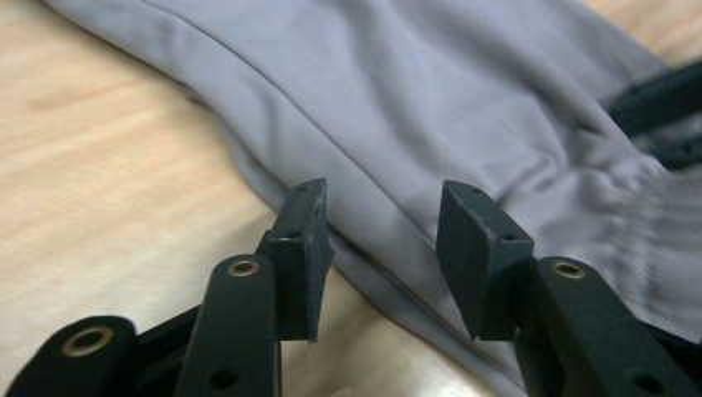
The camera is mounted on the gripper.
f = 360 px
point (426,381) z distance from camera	4 inches
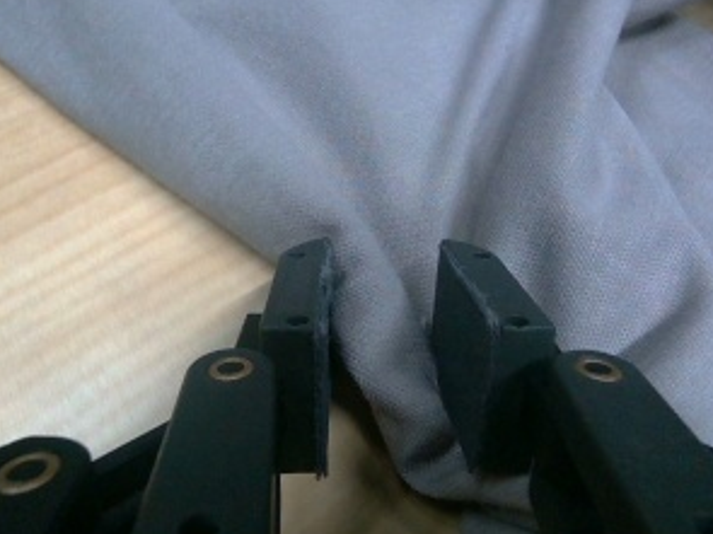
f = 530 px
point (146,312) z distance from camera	4 inches
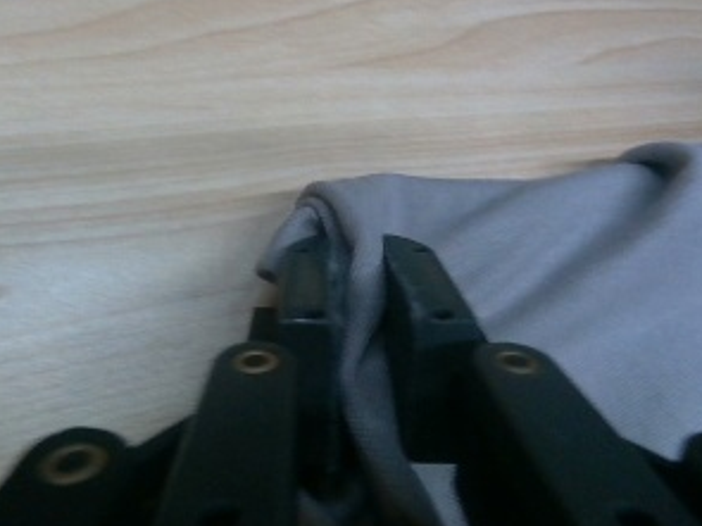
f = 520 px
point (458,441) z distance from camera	3 inches
